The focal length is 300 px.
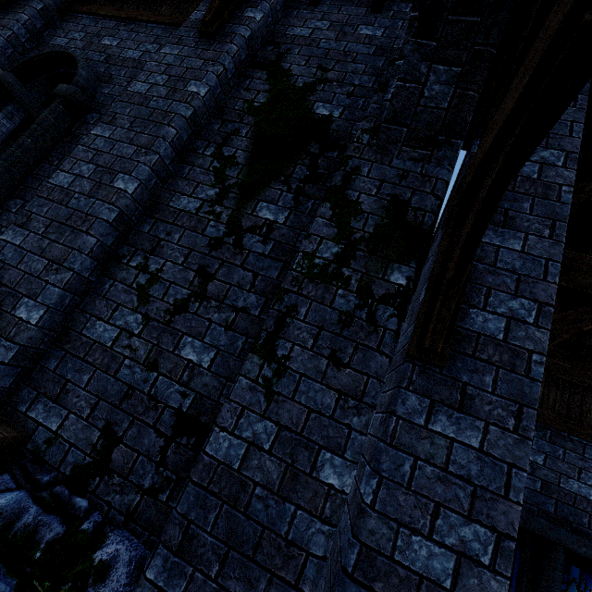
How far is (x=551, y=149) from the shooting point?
258 cm

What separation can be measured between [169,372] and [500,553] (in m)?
2.52

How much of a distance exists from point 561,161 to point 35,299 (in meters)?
4.73

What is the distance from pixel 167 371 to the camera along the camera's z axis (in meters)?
2.55

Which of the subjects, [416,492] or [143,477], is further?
[143,477]

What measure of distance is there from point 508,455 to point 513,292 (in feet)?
3.61

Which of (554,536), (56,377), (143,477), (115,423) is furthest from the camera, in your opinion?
(554,536)

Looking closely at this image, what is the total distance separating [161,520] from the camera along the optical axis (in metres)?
2.14

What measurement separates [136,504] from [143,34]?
6.17 metres

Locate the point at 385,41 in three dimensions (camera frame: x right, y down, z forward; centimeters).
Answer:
(116, -331, 384)

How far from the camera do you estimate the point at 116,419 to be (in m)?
2.45

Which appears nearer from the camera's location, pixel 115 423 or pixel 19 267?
pixel 115 423

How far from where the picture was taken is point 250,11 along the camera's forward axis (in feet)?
12.9

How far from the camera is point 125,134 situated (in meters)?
3.32

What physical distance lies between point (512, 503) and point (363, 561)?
925mm

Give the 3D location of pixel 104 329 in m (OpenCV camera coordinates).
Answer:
(-1.80, 0.32, 2.77)

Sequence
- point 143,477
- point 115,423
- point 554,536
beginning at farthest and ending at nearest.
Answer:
point 554,536 → point 115,423 → point 143,477

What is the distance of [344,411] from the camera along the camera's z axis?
2002 mm

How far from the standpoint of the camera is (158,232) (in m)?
3.12

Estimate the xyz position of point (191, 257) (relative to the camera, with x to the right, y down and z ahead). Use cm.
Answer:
(-104, -38, 295)

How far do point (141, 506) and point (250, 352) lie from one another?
4.53ft

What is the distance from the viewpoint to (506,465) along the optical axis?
1.79 metres

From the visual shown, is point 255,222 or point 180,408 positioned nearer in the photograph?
point 180,408
